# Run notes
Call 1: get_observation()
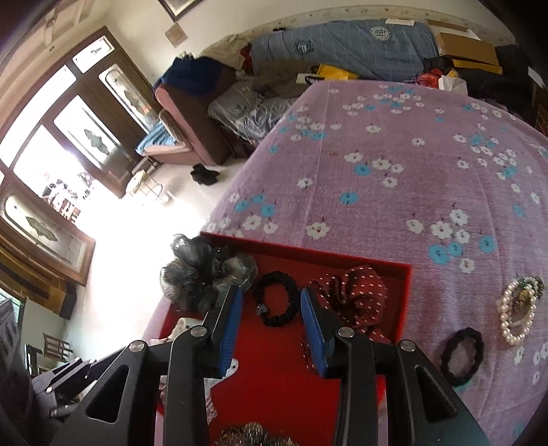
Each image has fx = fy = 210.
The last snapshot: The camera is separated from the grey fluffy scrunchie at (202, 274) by 21 cm.
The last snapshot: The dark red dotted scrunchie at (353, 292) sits 16 cm from the camera.
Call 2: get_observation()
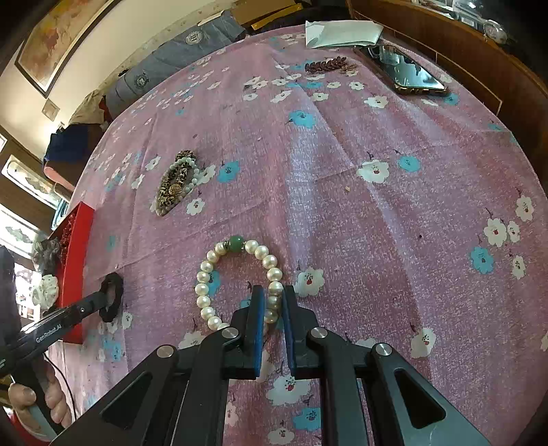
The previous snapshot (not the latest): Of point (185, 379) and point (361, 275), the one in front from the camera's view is point (185, 379).
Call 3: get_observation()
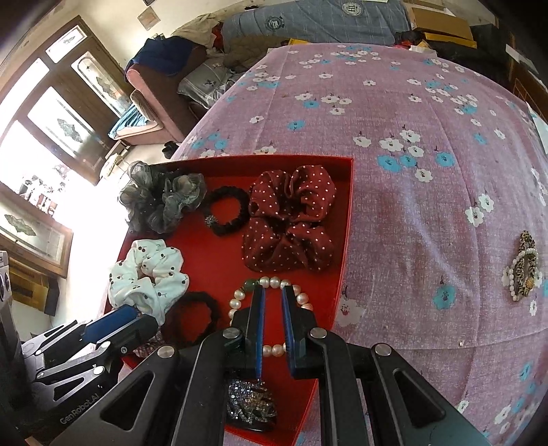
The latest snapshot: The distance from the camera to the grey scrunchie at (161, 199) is 20 cm.
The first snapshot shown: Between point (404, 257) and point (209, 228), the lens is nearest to point (404, 257).
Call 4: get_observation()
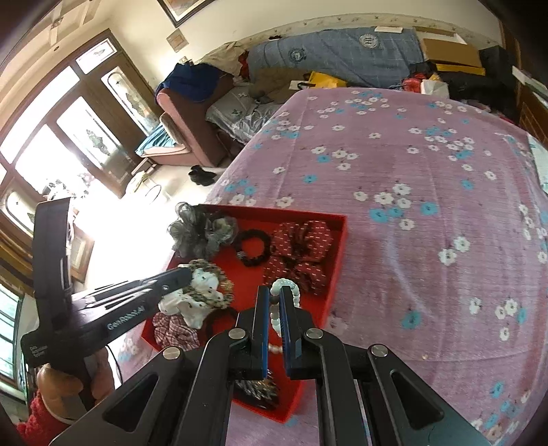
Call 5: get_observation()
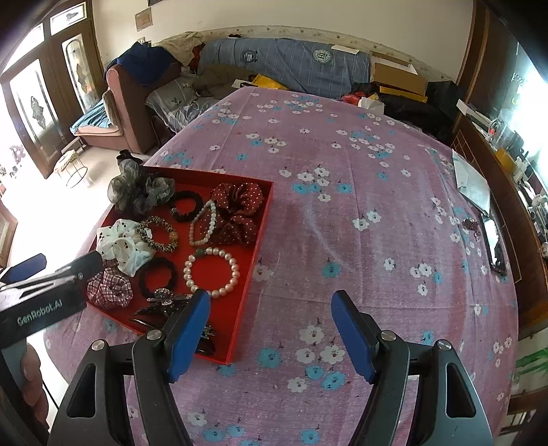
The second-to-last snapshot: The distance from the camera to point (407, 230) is 23 cm.
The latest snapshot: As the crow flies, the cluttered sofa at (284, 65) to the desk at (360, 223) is 151 cm.
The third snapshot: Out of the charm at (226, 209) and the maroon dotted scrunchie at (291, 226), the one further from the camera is the charm.
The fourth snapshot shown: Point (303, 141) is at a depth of 39 cm.
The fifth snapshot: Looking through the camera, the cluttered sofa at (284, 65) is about 116 cm away.
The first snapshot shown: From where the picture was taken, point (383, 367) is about 6 cm away.
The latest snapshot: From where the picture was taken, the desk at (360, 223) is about 30 cm away.
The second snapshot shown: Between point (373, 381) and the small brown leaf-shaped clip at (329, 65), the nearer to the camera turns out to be point (373, 381).
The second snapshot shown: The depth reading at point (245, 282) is 14 cm.
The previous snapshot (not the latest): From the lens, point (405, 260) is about 21 cm away.
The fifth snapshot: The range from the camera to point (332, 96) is 120 cm.
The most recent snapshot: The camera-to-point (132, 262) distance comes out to 21 cm.
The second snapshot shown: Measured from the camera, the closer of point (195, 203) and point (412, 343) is point (412, 343).
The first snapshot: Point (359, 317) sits 15 cm from the camera.
